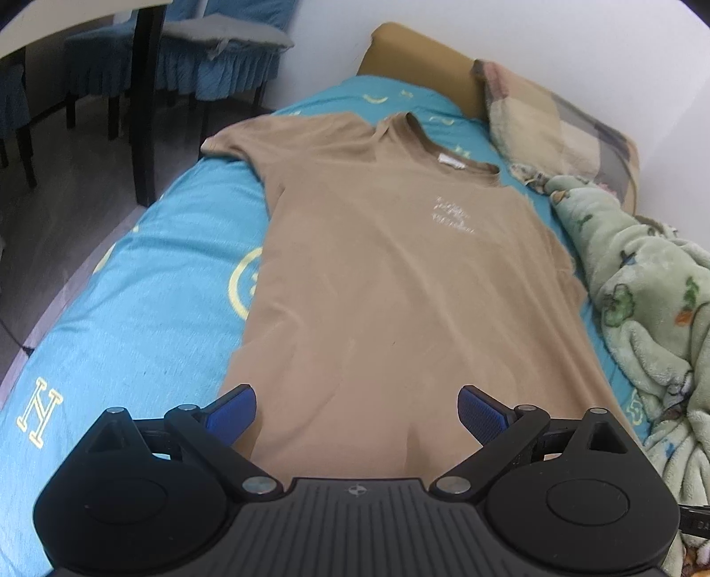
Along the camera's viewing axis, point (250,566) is 0.038 metres out.
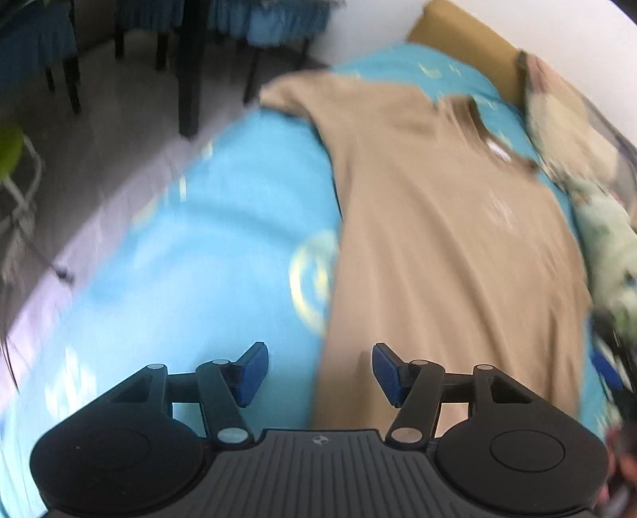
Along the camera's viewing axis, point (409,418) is 0.067 metres out.
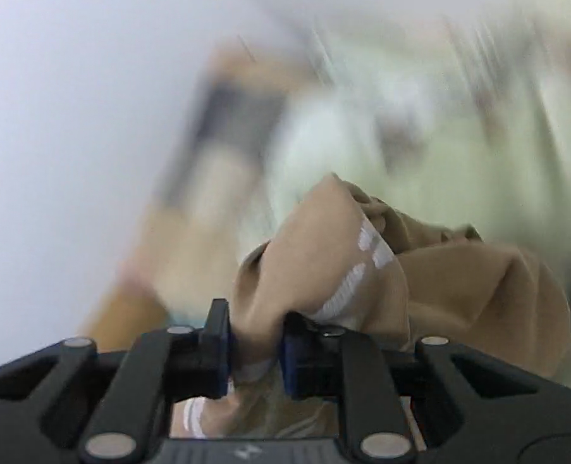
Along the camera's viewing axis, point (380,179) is 0.356 metres out.
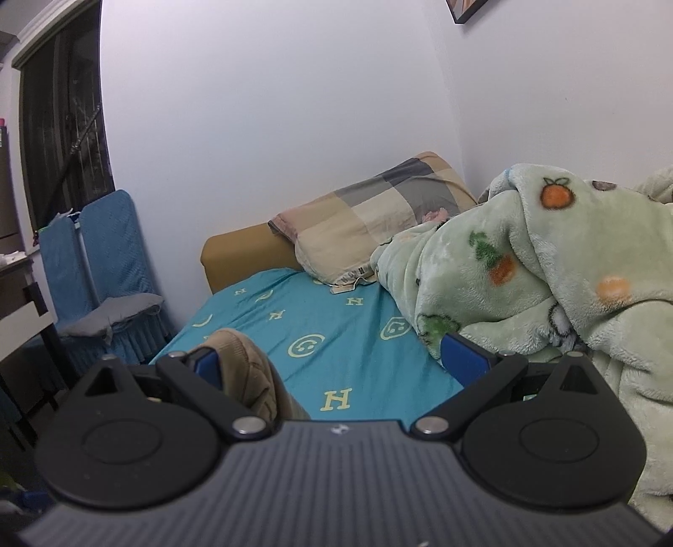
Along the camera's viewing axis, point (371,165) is 1.170 metres out.
